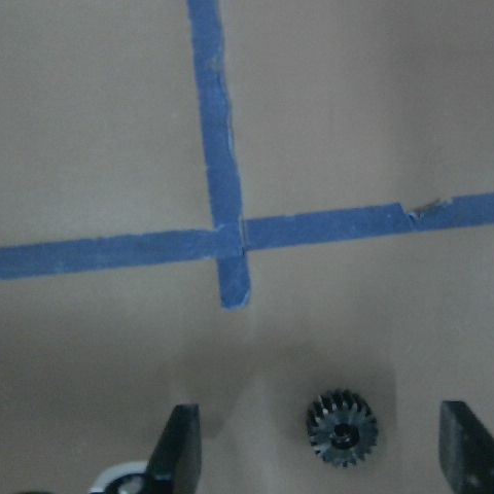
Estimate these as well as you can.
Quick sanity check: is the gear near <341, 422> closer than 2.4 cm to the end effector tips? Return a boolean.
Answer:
True
